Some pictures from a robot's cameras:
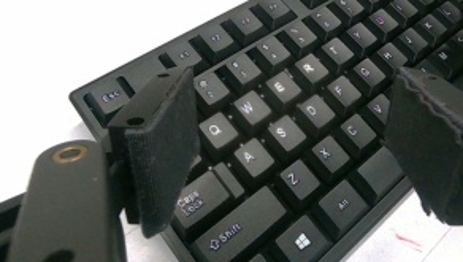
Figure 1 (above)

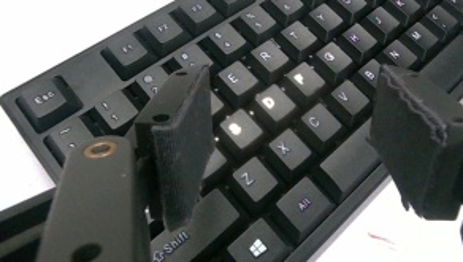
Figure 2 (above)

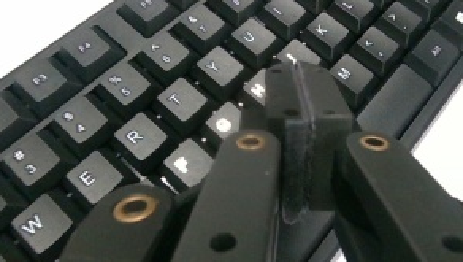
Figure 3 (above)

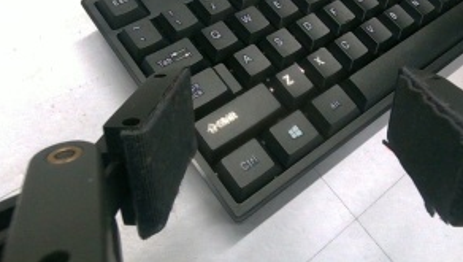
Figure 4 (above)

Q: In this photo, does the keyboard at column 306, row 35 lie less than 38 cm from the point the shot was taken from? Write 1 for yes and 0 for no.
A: 1
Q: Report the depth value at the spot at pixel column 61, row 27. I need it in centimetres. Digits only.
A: 18.2
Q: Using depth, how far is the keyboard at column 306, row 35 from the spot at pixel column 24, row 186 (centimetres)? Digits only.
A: 13.3
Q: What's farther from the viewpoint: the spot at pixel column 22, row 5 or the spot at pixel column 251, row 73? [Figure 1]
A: spot at pixel column 22, row 5
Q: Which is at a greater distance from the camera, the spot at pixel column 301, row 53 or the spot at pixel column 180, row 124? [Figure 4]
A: spot at pixel column 301, row 53
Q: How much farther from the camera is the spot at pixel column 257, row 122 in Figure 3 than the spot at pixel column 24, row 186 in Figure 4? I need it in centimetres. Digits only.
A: 2.2
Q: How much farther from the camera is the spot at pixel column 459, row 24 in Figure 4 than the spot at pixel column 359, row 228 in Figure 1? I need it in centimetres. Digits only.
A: 3.5
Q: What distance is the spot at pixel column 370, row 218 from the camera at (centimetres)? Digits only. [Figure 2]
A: 14.6
